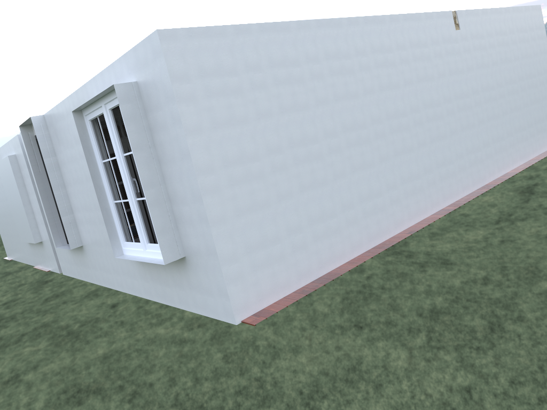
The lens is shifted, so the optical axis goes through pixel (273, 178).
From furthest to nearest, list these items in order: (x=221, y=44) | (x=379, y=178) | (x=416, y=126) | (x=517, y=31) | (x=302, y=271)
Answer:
1. (x=517, y=31)
2. (x=416, y=126)
3. (x=379, y=178)
4. (x=302, y=271)
5. (x=221, y=44)

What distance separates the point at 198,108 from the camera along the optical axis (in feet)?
15.5

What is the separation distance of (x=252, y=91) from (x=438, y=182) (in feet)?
11.9

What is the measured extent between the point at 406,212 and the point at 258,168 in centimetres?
266

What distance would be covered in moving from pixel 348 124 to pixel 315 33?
120 cm

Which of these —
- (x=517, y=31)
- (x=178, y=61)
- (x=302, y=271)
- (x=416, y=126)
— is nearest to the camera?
(x=178, y=61)

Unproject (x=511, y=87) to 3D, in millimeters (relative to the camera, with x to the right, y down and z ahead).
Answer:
(4554, -1748, 9050)

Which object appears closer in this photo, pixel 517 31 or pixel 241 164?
pixel 241 164

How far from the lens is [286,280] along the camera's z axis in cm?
524

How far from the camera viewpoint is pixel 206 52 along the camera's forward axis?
4.83 m

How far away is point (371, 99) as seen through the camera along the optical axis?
641 cm

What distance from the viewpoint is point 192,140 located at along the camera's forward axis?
4.64 m

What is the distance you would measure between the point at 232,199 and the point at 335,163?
161 centimetres

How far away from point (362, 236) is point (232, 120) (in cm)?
237

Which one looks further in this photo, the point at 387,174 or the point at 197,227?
the point at 387,174

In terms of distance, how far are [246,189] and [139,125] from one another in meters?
1.34

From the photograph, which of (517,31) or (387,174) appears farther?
(517,31)

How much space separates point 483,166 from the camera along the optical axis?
8151mm

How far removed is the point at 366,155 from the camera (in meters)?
6.26

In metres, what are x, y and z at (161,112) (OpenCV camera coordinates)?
(-1.15, -0.67, 4.84)

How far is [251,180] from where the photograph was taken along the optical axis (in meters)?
5.06

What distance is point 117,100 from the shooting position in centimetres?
529

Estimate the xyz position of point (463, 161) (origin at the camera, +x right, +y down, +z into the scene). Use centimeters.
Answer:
(311, -28, 775)
